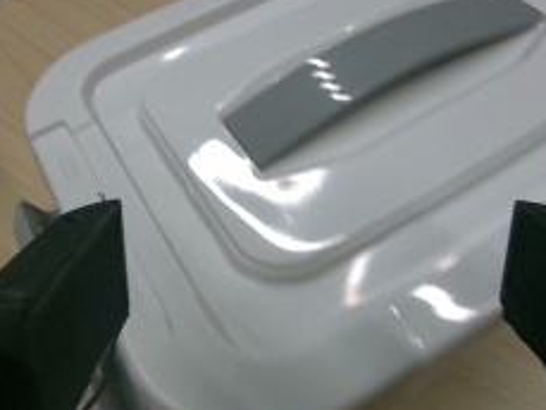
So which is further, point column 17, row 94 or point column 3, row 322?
Point column 17, row 94
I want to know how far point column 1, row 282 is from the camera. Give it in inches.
3 in
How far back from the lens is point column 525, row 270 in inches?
4 in
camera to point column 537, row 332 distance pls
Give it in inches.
4 in
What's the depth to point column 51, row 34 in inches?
17 in
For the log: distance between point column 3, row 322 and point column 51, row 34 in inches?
17 in
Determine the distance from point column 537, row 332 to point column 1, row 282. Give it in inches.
3 in
